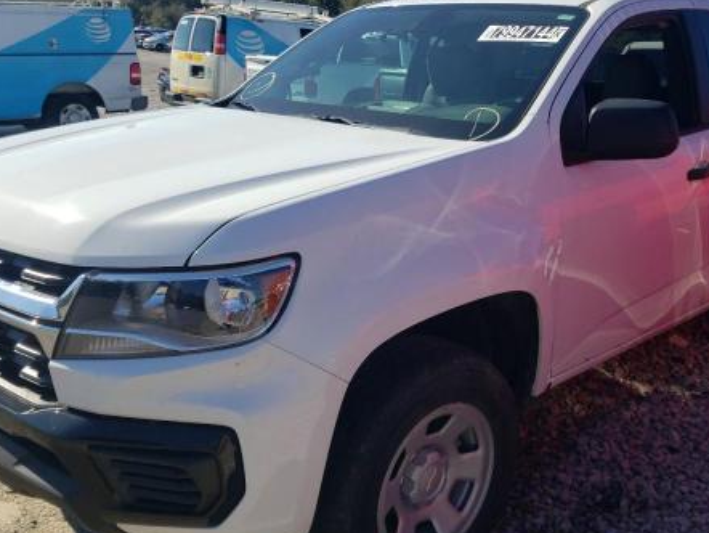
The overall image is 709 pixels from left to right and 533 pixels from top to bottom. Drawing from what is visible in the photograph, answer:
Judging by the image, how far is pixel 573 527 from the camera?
9.57ft

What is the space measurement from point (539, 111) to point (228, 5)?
1782 centimetres

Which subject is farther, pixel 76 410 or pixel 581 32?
pixel 581 32

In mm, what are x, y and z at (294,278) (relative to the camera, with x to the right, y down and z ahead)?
(-146, 30, 1979)

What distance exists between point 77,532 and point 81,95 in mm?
11825

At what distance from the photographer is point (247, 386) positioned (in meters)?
1.91

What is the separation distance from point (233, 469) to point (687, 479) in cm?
219

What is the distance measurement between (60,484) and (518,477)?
190cm

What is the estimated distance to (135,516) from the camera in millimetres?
1994

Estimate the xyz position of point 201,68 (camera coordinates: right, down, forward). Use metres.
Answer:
(-2.90, -3.76, 15.58)

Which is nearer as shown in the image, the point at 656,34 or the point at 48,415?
the point at 48,415

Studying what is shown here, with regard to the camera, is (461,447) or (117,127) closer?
(461,447)

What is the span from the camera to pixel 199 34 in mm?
15815

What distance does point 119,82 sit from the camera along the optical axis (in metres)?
13.8

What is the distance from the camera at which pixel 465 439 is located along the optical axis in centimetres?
260

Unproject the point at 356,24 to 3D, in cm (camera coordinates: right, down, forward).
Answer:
(1, -113, 379)

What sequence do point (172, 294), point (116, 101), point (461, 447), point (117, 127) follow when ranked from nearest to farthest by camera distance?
point (172, 294)
point (461, 447)
point (117, 127)
point (116, 101)

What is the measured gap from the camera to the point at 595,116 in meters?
2.67

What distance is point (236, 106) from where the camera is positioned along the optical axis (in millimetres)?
3611

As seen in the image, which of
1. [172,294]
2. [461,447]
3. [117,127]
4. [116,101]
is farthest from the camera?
[116,101]

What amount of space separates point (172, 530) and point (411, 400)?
2.34 ft

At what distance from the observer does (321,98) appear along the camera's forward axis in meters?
3.40

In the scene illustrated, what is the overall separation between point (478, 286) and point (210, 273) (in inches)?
33.4
